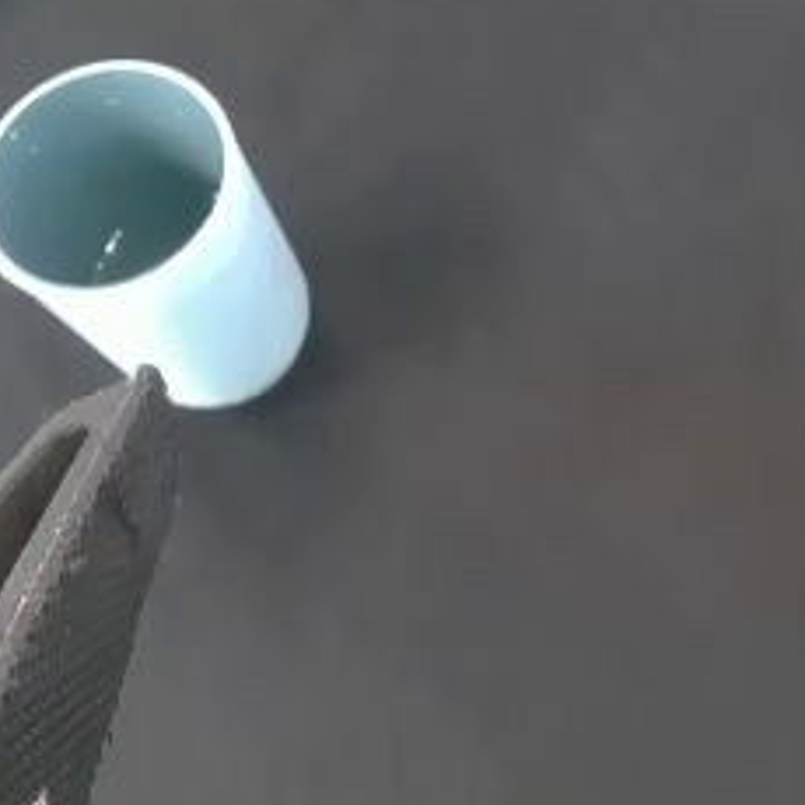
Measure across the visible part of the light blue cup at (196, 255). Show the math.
Physical size ≈ 10.6 cm
Endpoints: (12, 111), (302, 338)
Size in pixels = √((302 - 12)² + (338 - 111)²) = 368 px
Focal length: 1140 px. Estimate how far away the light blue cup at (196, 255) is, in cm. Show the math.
Depth = focal length × physical size / size in pixels = 1140 × 10.6 / 368 = 32.8 cm
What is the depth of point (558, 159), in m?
0.396
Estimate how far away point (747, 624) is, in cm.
34.4
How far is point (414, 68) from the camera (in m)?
0.411
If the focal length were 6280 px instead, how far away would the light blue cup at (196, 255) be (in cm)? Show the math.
Depth = focal length × physical size / size in pixels = 6280 × 10.6 / 368 = 180.9 cm
